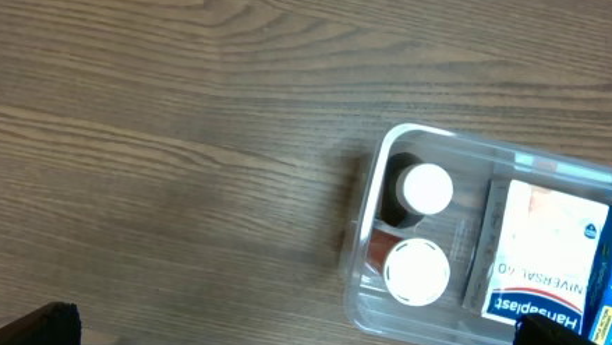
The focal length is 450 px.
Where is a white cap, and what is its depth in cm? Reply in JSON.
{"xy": [418, 267], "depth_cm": 23.1}
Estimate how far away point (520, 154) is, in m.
0.286
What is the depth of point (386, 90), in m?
0.382
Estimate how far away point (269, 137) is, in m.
0.372
